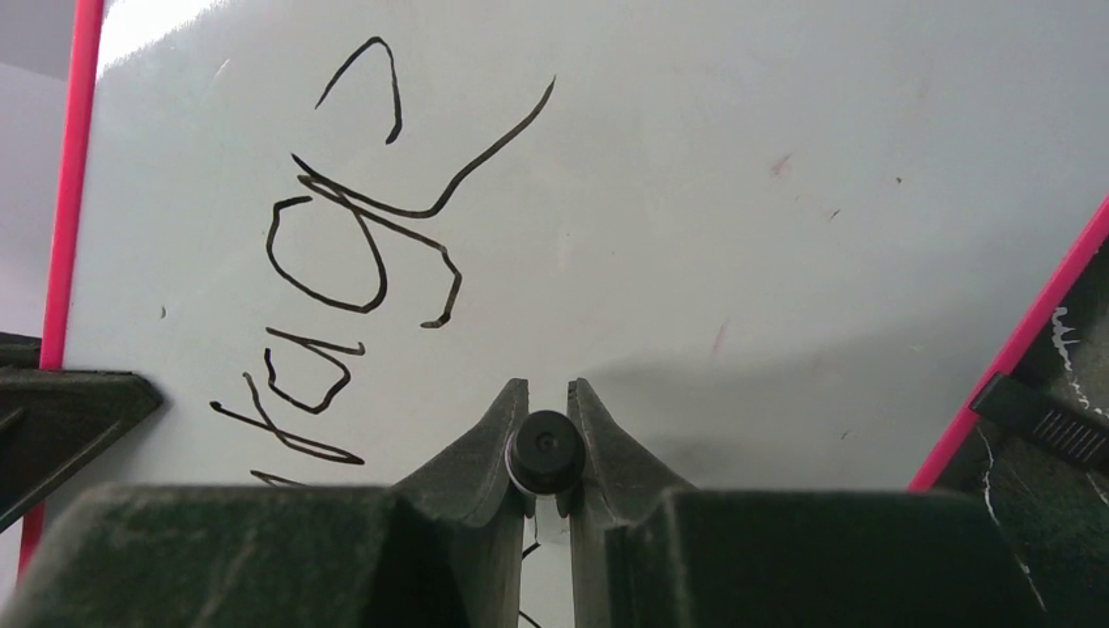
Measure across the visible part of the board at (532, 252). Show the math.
Actual size ≈ 28.3 cm
Opposite edges: (75, 252), (1065, 252)
Apparent size = 1065 - 75 = 990 px
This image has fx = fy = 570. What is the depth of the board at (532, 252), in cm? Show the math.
Depth = focal length · actual size / apparent size = 570 · 28.3 / 990 = 16.3 cm
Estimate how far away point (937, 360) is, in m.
0.166
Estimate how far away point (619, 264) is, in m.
0.160
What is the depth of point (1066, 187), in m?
0.150
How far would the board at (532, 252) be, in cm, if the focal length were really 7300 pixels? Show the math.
Depth = focal length · actual size / apparent size = 7300 · 28.3 / 990 = 208.7 cm
